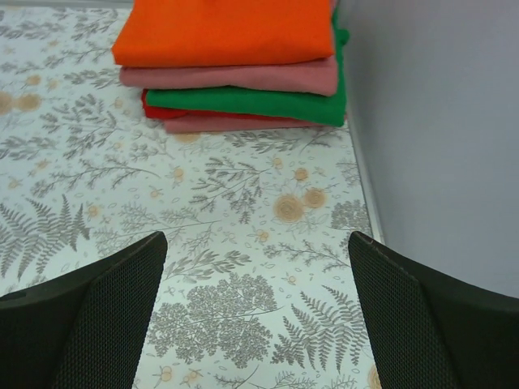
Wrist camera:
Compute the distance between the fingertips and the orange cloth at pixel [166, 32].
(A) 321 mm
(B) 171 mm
(A) 321 mm

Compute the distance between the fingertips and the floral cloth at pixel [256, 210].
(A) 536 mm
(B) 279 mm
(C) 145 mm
(B) 279 mm

